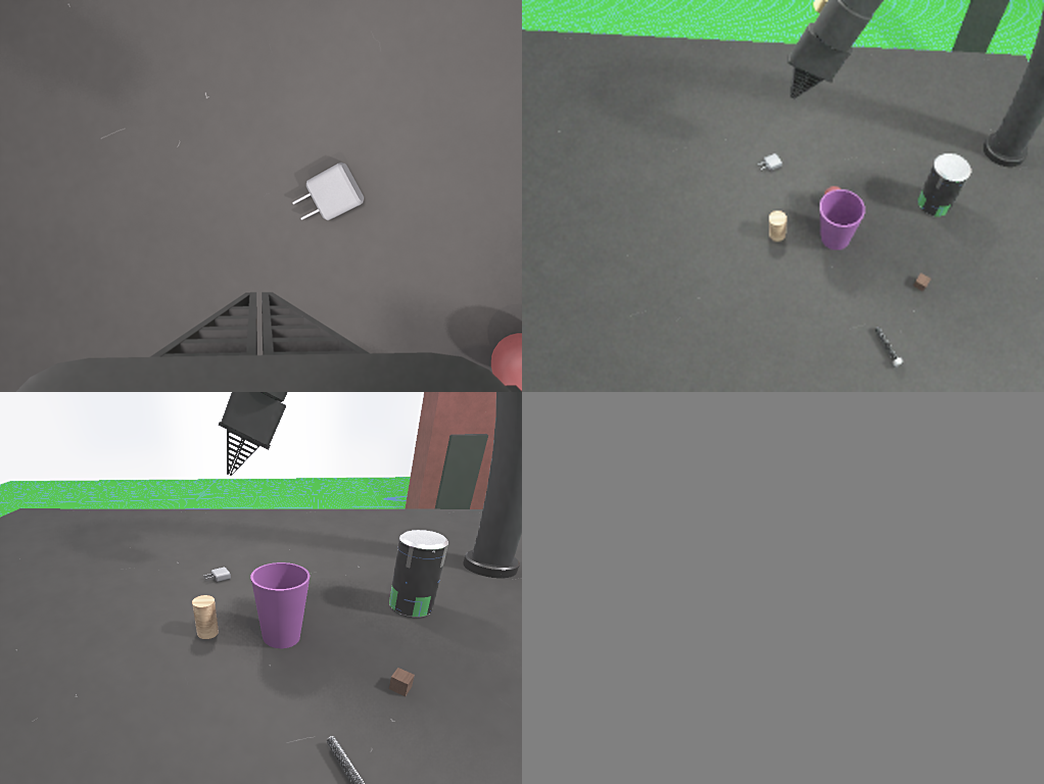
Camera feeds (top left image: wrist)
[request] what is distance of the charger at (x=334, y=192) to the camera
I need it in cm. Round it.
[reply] Maybe 31 centimetres.
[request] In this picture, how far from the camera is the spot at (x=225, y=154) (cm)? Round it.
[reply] Depth: 36 centimetres.
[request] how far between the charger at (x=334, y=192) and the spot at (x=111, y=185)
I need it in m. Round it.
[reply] Looks like 0.22 metres.
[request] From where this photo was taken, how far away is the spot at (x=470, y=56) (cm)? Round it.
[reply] That's 28 centimetres.
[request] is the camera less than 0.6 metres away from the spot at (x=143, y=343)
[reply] yes
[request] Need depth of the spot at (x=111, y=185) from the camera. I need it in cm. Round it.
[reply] It's roughly 42 centimetres from the lens.
